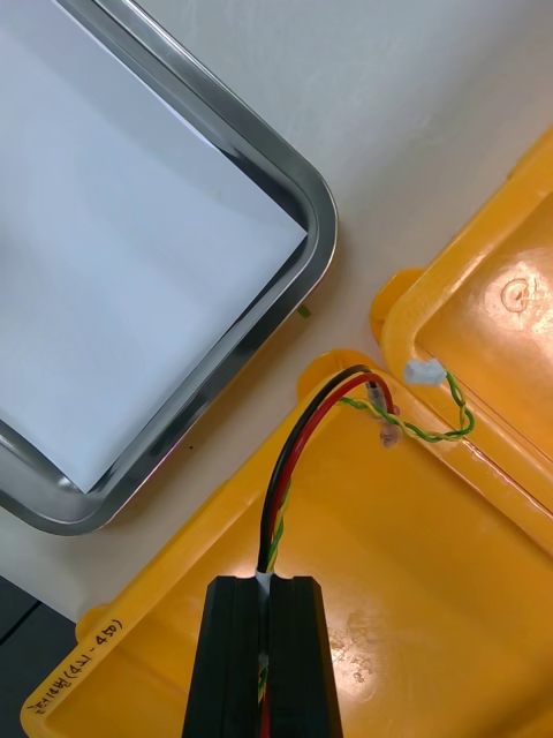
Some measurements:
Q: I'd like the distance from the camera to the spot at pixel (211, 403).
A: Approximately 251mm
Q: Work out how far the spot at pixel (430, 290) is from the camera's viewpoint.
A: Approximately 192mm
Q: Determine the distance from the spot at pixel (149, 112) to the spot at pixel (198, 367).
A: Approximately 136mm
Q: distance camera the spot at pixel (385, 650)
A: Approximately 325mm
